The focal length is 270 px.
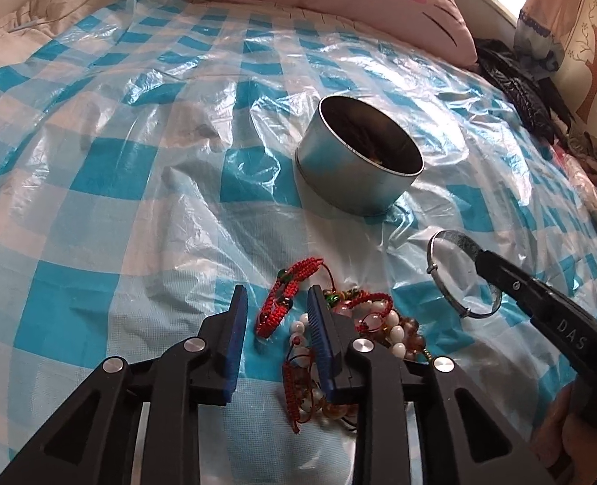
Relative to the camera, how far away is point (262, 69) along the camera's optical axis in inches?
11.89

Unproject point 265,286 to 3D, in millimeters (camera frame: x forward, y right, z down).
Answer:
(148, -18, 24)

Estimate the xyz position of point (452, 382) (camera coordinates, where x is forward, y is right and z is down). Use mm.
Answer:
(61, 44, 40)

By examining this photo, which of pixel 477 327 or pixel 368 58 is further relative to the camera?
pixel 368 58

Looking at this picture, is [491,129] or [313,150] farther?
[491,129]

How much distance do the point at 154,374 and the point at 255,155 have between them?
0.169 metres

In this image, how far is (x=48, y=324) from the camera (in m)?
0.090

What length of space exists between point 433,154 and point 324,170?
6.66 inches

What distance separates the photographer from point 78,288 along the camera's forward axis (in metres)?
0.108

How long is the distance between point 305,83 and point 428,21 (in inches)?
27.69

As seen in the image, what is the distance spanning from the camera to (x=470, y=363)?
0.469 ft

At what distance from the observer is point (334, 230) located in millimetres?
188

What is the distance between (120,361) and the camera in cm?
6.2

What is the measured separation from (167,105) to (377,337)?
245 millimetres

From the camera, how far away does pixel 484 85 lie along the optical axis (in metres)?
0.638

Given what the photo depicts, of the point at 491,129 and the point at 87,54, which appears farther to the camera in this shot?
the point at 491,129

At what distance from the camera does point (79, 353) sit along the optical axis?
0.295 feet

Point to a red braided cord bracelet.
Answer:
[281,300]
